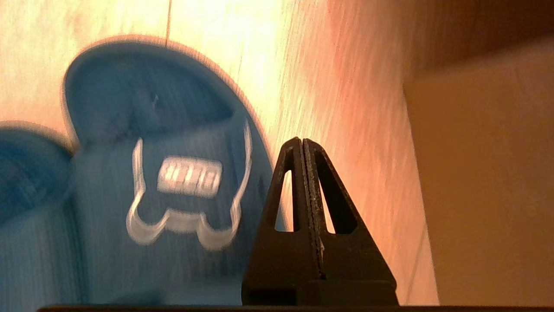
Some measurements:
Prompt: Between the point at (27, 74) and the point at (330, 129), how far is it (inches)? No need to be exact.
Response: ~9 in

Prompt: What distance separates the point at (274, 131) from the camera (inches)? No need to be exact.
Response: ~8 in

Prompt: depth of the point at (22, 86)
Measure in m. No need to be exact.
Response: ~0.19 m

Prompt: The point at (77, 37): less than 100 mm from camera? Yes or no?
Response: no

